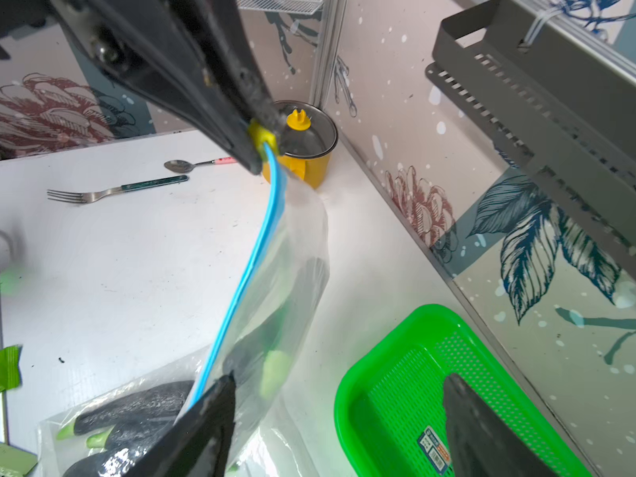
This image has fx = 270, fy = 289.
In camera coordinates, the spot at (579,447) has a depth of 47.3 cm.
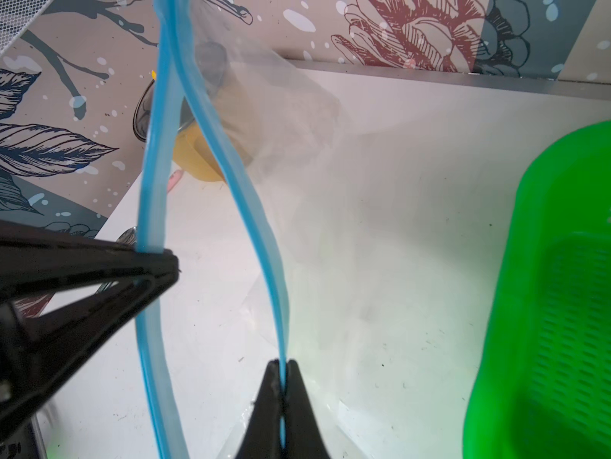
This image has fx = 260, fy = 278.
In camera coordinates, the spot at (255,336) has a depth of 31.1 cm.
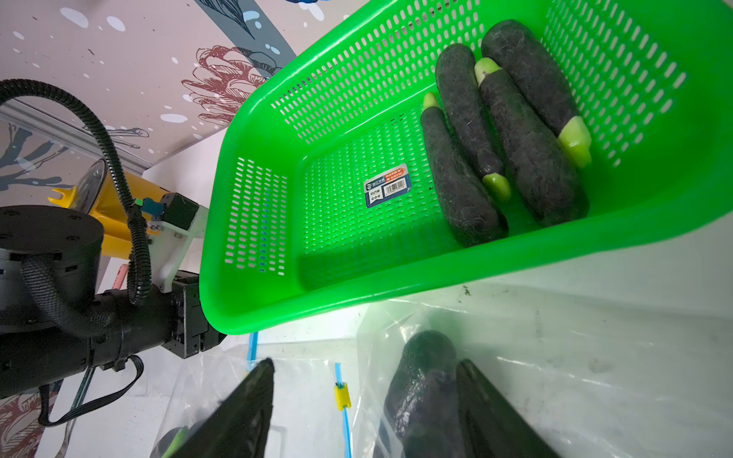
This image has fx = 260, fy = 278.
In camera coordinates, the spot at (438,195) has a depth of 22.8 cm.
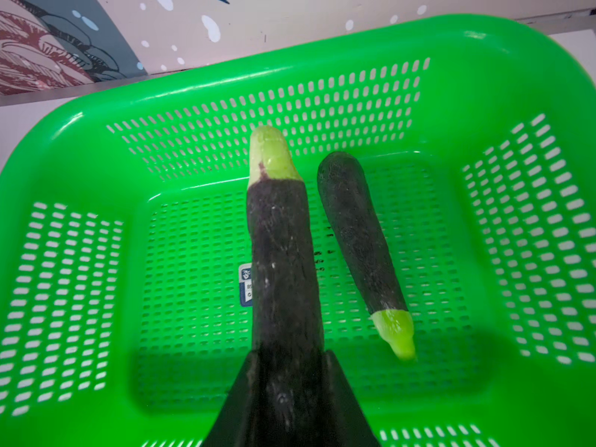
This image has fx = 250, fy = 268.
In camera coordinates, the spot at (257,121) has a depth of 19.9 cm.
